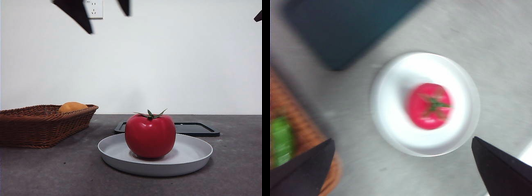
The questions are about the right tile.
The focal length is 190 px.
Sideways distance, fingertips to the plate at (389, 122)? Answer in a sentence. The arm's lateral step to align the jaws with the plate at (389, 122) is 1.1 inches to the left.
Would moving the gripper 3 inches in its pointing direction leave it still before the plate at (389, 122)? True or false? True.
